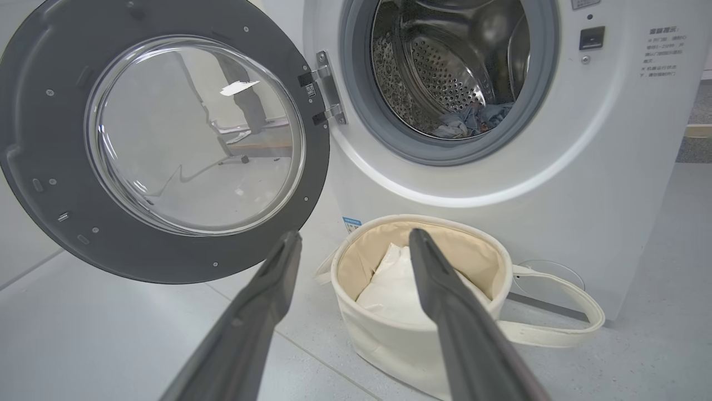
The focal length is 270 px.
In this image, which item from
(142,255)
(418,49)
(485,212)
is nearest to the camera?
(142,255)

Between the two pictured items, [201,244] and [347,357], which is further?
[347,357]

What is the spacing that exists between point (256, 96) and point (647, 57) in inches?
19.52

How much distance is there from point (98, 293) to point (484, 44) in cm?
158.2

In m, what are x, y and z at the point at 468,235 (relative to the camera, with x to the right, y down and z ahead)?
(0.211, 0.066, 0.507)

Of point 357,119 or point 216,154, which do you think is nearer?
point 216,154

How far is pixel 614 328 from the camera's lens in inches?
18.40

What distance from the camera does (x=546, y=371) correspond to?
1.468 ft

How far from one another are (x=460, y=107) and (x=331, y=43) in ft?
1.447

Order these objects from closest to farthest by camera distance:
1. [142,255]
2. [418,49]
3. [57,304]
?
[142,255] < [418,49] < [57,304]

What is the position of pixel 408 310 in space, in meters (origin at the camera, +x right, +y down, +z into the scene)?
(0.105, 0.212, 0.525)

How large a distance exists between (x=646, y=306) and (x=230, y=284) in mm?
1007

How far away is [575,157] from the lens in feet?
1.149

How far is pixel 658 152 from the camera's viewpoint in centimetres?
29.3

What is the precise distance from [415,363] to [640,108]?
16.90 inches

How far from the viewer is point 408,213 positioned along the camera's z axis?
0.606 m

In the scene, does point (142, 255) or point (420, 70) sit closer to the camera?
point (142, 255)

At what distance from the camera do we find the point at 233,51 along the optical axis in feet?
1.344

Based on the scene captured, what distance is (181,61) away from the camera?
1.241 feet

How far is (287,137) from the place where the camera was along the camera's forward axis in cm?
50.0

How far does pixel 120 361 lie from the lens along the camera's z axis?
71.4 centimetres

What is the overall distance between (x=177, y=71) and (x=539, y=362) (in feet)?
2.416

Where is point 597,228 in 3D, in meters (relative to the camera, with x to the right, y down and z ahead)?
(0.349, 0.041, 0.382)
